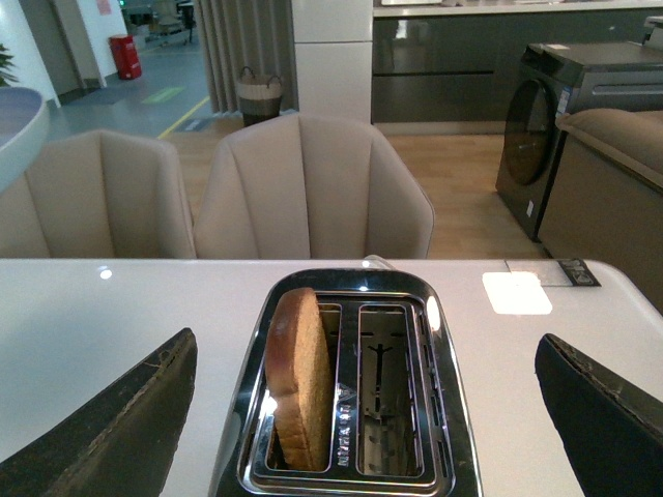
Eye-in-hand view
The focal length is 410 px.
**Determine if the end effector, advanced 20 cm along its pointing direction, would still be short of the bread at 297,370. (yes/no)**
no

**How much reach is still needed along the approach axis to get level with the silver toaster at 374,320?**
The silver toaster at 374,320: 191 mm.

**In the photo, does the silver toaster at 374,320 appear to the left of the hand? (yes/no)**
no

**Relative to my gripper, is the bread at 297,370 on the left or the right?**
Left.

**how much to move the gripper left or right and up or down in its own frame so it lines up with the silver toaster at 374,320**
Move the gripper 27 mm to the right and 148 mm down.

